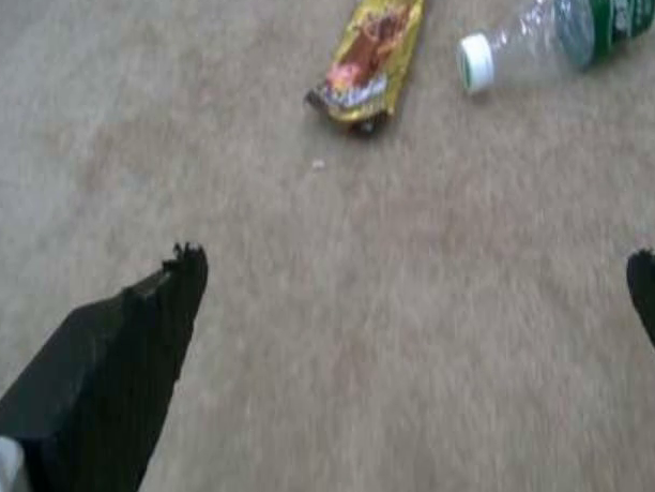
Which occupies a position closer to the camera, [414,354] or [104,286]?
[414,354]

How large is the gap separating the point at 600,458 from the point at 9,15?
0.699 metres

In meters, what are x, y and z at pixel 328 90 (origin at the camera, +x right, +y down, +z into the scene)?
(0.002, -0.095, 0.431)

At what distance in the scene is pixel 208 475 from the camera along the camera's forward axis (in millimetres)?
283

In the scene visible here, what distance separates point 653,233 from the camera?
310 millimetres

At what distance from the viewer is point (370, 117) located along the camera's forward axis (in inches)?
15.87

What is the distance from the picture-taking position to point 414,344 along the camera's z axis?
30.2 centimetres

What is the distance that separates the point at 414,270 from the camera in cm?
33.1

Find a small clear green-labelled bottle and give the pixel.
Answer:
[572,12]

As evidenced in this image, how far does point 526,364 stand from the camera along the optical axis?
0.917 feet

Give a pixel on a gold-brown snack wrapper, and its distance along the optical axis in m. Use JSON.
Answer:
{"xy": [376, 42], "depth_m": 0.470}

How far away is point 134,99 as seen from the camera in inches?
19.70

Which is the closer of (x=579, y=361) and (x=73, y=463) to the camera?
(x=73, y=463)

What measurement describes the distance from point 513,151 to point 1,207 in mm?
405

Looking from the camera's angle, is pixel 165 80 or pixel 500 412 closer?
pixel 500 412

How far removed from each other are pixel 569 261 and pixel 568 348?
5.1 centimetres

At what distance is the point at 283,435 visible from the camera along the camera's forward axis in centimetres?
28.7

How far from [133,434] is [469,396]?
21.7 centimetres

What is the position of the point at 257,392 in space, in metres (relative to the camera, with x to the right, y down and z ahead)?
(-0.040, 0.064, 0.305)
